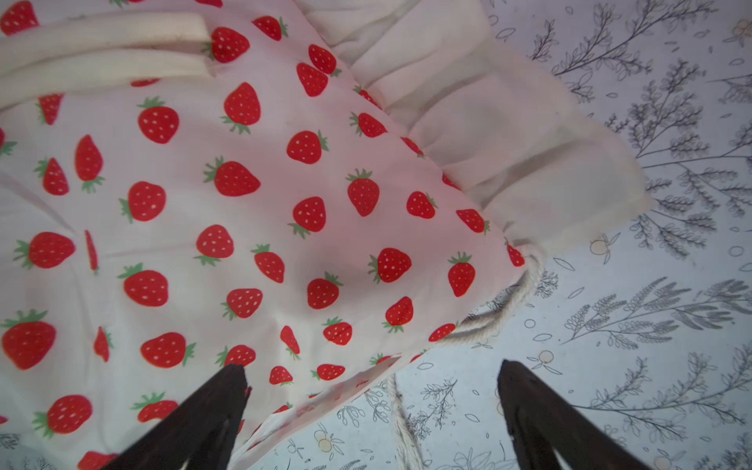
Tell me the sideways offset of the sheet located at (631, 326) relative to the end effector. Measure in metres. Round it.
0.16 m right
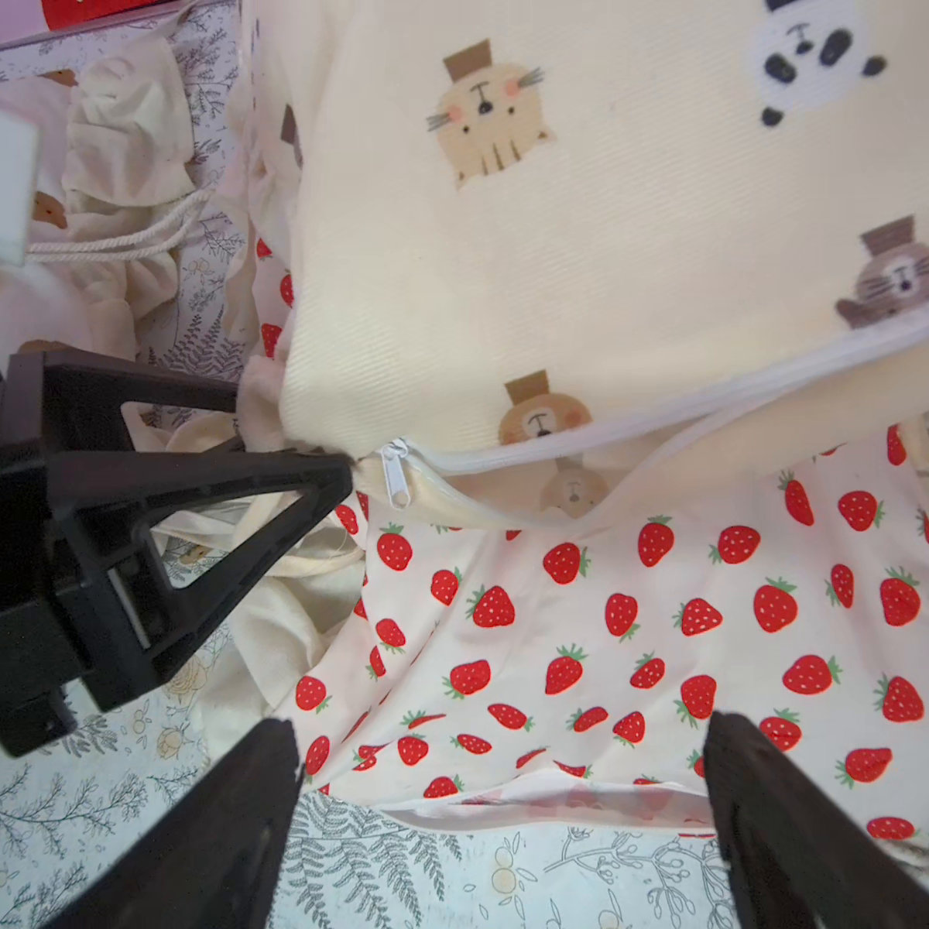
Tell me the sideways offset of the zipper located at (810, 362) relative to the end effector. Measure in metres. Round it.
0.08 m right
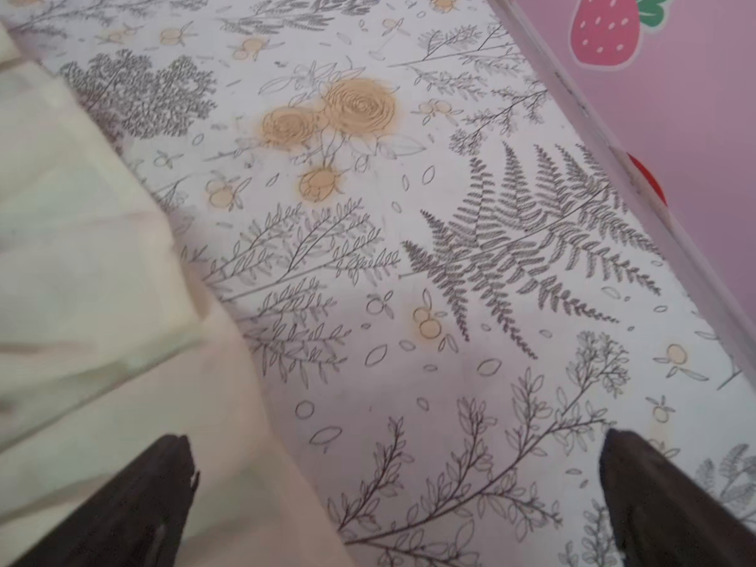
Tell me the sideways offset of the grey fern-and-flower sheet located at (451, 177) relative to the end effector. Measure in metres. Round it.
0.03 m right
